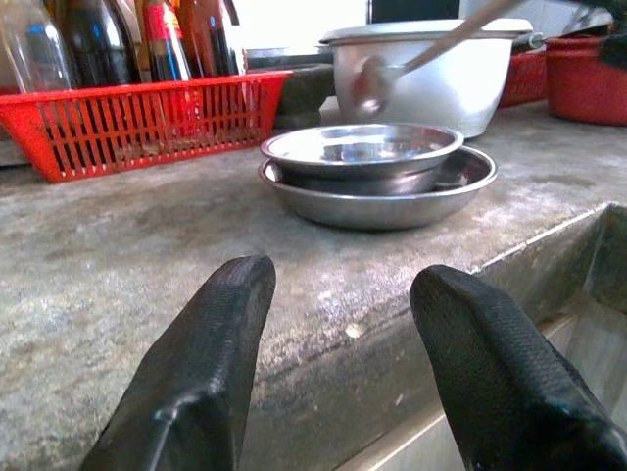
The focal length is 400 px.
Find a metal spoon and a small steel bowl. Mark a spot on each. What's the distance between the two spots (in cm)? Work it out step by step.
Metal spoon: pixel (373, 85), depth: about 42.8 cm
Small steel bowl: pixel (349, 151), depth: about 32.8 cm
Gap across the image: about 9.8 cm
Depth gap = 42.8 - 32.8 = 10.0 cm
Total distance = sqrt(gap across the image^2 + depth gap^2) = sqrt(9.8^2 + 10.0^2) = 14.0 cm
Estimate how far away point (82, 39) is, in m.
0.391
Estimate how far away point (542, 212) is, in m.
0.261
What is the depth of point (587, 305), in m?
0.297
